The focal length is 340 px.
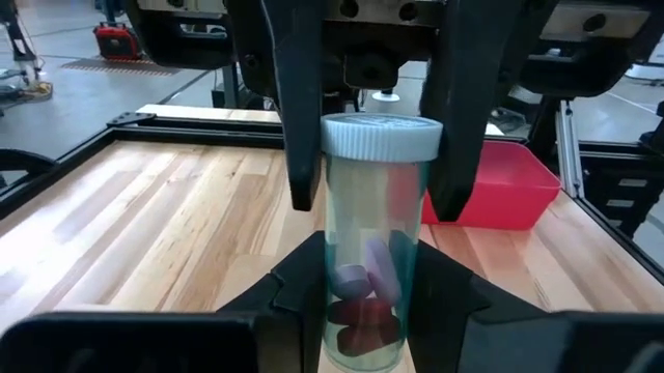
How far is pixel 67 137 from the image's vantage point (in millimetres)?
2498

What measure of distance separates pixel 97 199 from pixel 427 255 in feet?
1.577

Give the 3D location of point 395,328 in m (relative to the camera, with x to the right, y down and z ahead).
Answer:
(0.017, 0.038, 0.091)

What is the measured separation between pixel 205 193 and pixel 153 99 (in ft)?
10.884

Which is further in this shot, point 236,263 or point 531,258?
point 531,258

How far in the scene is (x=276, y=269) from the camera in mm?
76

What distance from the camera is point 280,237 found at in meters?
0.388

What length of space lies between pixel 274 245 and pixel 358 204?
309 mm

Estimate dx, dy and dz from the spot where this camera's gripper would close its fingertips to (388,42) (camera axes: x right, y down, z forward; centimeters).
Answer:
(1.0, -7.2, 1.3)

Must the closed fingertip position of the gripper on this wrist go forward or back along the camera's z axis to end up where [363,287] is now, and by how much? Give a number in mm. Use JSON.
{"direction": "back", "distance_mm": 24}

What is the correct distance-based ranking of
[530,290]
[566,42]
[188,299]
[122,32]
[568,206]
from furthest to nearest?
[122,32]
[568,206]
[530,290]
[188,299]
[566,42]

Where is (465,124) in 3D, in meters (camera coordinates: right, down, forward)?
(0.034, -0.017, 0.087)

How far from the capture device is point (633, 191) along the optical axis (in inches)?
23.57

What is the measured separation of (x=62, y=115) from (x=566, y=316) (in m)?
3.705

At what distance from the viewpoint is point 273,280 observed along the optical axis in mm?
71

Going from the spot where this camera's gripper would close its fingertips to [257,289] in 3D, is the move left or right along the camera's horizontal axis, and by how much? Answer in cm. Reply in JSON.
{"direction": "left", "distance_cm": 2.5}

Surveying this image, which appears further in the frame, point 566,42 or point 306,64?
point 566,42

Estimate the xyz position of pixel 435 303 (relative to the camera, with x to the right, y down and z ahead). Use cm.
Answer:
(2.2, 2.5, 7.3)

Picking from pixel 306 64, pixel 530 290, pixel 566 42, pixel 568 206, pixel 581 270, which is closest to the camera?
pixel 306 64

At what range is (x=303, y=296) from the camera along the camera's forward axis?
0.211 ft

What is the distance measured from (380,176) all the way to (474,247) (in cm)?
35.5

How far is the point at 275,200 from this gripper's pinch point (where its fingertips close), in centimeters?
35.4

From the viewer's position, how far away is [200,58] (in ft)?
0.454

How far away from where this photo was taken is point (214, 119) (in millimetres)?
646

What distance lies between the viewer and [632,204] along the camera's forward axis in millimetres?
614

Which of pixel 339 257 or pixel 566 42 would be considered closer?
pixel 339 257

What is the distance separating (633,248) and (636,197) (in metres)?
0.279
